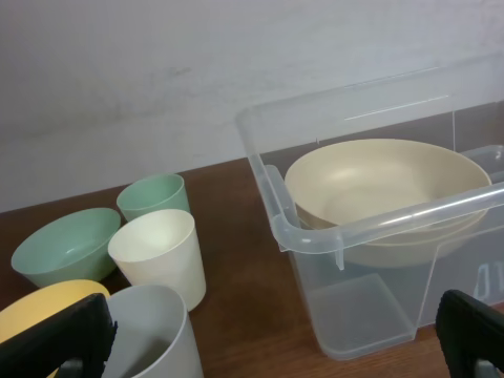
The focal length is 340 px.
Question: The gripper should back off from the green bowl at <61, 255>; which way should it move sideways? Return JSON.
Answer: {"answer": "right"}

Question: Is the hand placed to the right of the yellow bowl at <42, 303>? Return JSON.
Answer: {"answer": true}

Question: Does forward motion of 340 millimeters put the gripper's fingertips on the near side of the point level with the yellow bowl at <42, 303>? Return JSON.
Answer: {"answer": false}

